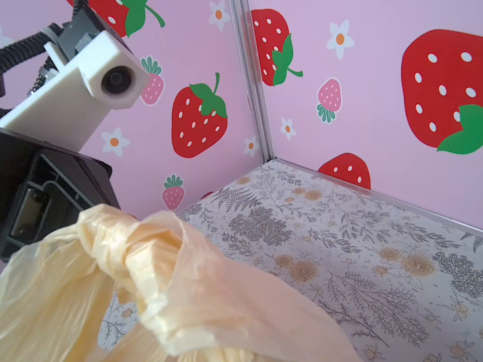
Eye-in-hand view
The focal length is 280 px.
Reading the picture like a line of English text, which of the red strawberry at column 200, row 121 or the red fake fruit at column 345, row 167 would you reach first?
the red strawberry
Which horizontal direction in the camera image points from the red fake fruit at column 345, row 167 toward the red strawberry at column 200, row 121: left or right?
left
